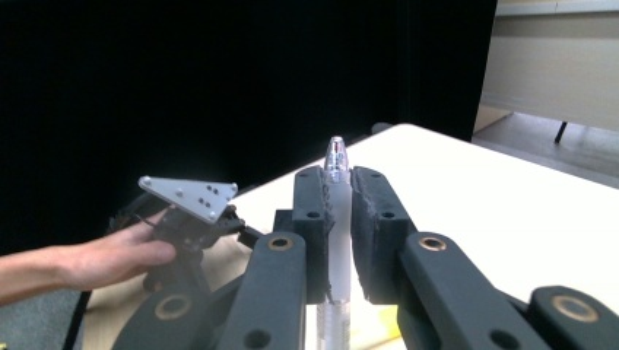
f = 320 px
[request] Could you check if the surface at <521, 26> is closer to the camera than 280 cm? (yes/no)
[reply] Yes.
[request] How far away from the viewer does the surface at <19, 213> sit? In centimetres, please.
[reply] 69.2 cm.
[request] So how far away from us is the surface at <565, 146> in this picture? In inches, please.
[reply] 64.9 in.
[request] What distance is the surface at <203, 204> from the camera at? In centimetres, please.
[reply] 29.2 cm.
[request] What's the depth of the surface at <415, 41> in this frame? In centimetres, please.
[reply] 101.2 cm.
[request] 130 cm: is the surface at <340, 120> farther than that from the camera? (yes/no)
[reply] No.
